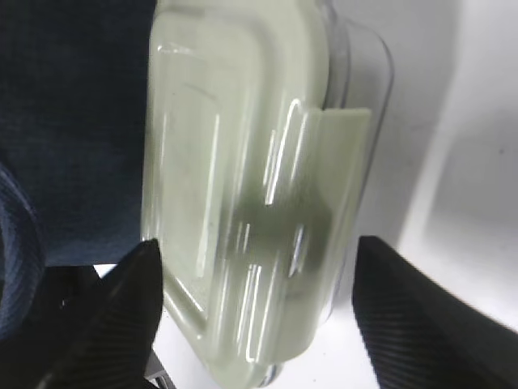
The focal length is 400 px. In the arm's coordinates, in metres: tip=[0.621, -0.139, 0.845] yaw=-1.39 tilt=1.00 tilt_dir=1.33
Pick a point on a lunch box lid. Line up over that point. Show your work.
Lunch box lid: pixel (244, 203)
Spot straight below the gripper: (273, 259)
Error right in the image: about -0.009 m
Error up in the image: about 0.017 m
Image right, in the arm's axes = (cos(yaw), sin(yaw)) = (cos(-1.39), sin(-1.39)) = (0.180, -0.984)
Image up, in the arm's axes = (-sin(yaw), cos(yaw)) = (0.984, 0.180)
Move = error right * image right + error up * image up = -0.009 * (0.180, -0.984) + 0.017 * (0.984, 0.180) = (0.015, 0.012) m
Target = tip + move = (0.621, -0.139) + (0.015, 0.012) = (0.636, -0.127) m
Length of the move = sqrt(0.015^2 + 0.012^2) = 0.019 m
Lined up to begin with (within 0.02 m)? 0.019 < 0.02, so yes
